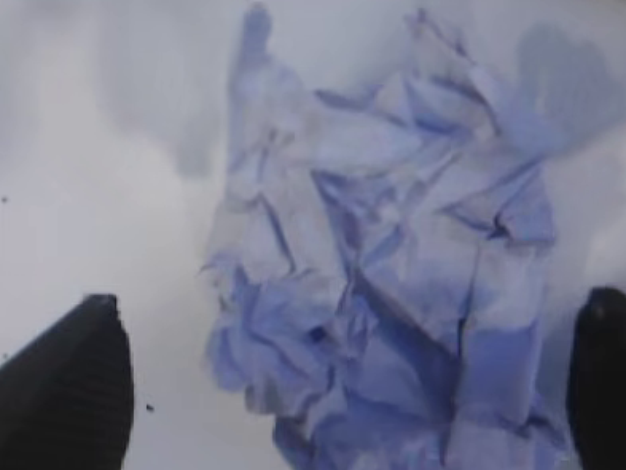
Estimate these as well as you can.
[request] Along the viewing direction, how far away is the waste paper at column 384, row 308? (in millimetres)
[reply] 132
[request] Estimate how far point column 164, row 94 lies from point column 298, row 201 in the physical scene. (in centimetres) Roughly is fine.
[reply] 6
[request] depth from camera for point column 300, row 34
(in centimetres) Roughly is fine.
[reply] 15
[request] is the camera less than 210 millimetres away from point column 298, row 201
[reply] yes
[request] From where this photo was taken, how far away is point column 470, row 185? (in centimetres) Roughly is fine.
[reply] 11
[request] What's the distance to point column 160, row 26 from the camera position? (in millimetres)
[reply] 152
